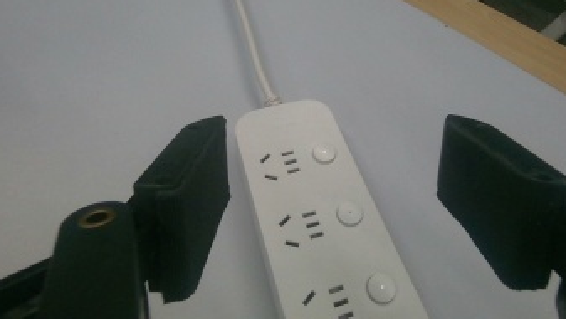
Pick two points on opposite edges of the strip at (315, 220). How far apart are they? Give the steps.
True size ≈ 6.7 cm
Edge pixels: (261, 235), (375, 205)
Size in the image = √((375 − 261)² + (235 − 205)²) = 118 px
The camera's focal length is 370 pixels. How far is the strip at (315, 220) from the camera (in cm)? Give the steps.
Depth = focal length × true size / size in the image = 370 × 6.7 / 118 = 21.0 cm
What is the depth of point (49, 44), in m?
0.321
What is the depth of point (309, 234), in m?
0.199
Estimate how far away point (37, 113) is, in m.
0.275
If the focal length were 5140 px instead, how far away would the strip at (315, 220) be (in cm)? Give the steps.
Depth = focal length × true size / size in the image = 5140 × 6.7 / 118 = 291.8 cm
